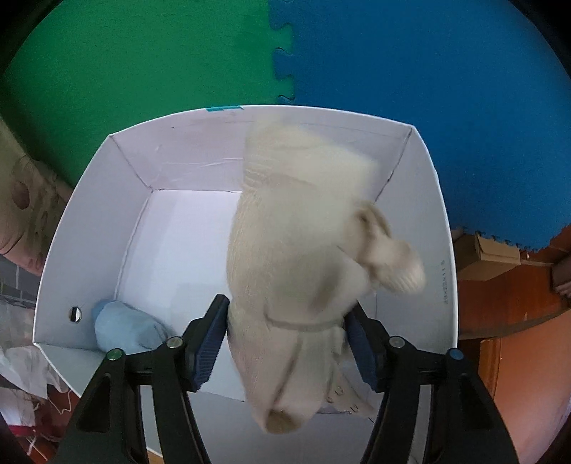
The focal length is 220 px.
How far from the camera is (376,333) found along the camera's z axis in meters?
0.07

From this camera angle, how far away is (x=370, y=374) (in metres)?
0.06

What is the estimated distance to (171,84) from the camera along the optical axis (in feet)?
0.85

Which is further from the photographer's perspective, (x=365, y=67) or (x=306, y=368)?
(x=365, y=67)

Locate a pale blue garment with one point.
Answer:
[125, 328]

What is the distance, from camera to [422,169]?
0.431 ft

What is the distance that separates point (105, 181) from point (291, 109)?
0.22 m

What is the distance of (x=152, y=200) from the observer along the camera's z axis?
0.26 meters

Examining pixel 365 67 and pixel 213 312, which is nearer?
pixel 213 312

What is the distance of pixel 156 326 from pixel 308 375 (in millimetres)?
179

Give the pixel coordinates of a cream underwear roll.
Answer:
(296, 250)

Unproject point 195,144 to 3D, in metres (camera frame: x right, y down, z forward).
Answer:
(-0.088, -0.101, 0.200)

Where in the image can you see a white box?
(89, 232)

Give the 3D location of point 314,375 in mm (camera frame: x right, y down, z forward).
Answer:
(15, 58, 79)

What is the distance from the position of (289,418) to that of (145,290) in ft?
0.68

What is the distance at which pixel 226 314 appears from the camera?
0.10m

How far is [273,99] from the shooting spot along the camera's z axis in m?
0.29

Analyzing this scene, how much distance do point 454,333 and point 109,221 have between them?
1.076 feet

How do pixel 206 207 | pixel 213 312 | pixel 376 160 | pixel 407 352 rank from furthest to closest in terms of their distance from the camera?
pixel 206 207, pixel 376 160, pixel 213 312, pixel 407 352

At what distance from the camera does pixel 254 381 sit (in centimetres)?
8.3
